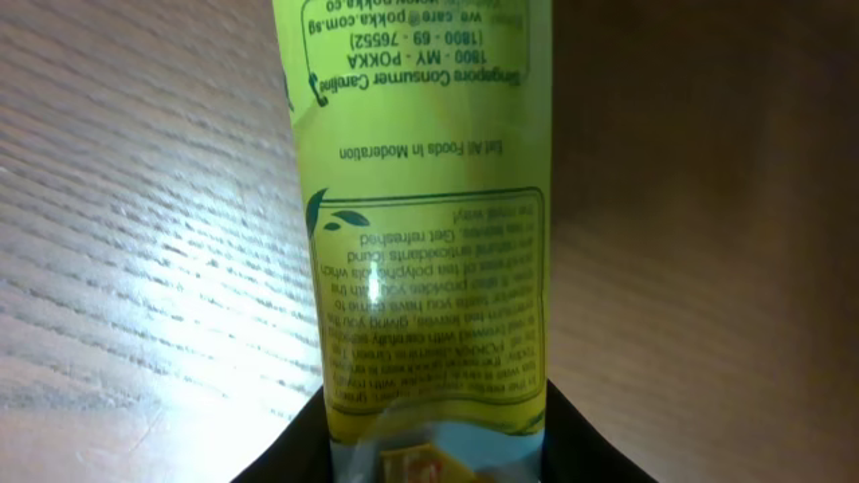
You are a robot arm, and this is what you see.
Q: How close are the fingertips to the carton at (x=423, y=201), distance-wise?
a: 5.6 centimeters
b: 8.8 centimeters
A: a
